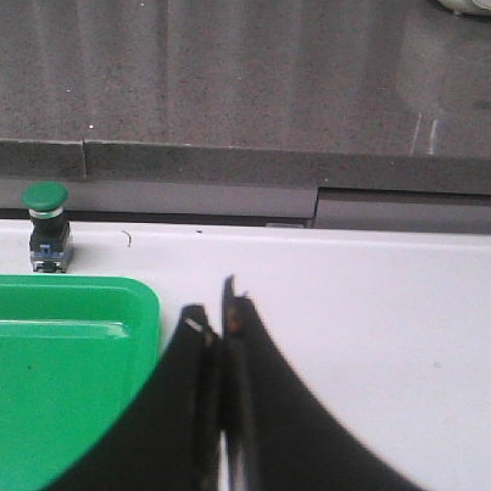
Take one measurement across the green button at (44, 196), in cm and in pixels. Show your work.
Actual size ≈ 3.7 cm
Edge pixels: (22, 196), (67, 196)
Size in pixels = 67 − 22 = 45 px
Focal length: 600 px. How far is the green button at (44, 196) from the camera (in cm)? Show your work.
Depth = focal length × actual size / size in pixels = 600 × 3.7 / 45 = 49.3 cm
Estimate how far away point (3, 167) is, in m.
0.561
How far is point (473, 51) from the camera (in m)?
0.792
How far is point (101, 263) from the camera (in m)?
0.551
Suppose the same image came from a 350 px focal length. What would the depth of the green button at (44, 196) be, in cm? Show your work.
Depth = focal length × actual size / size in pixels = 350 × 3.7 / 45 = 28.8 cm
